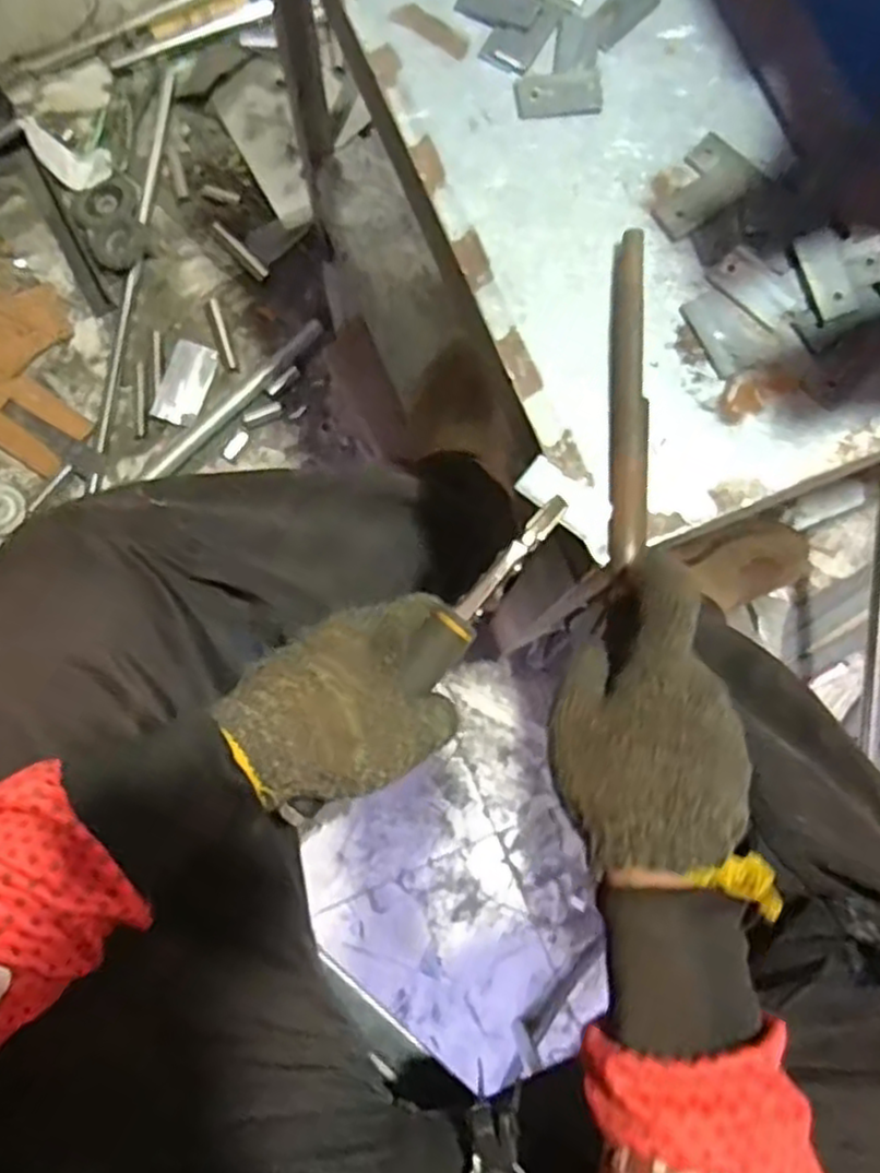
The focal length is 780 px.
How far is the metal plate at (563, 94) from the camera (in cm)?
45.4
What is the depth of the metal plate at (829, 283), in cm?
43.2
